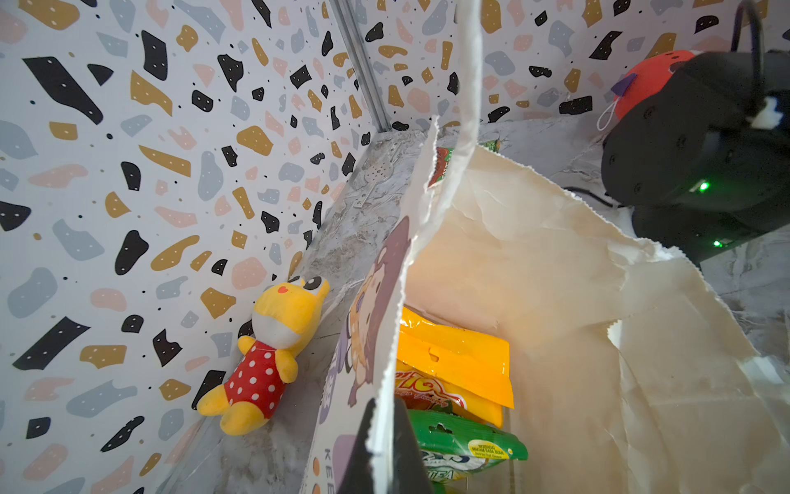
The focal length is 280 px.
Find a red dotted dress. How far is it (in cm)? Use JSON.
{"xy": [256, 385], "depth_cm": 34.4}
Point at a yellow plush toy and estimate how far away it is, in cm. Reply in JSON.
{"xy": [286, 311], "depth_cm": 36.6}
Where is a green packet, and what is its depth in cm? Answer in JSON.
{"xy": [462, 446], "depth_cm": 15.7}
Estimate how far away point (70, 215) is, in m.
0.288
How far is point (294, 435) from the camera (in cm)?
35.2
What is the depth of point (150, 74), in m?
0.331
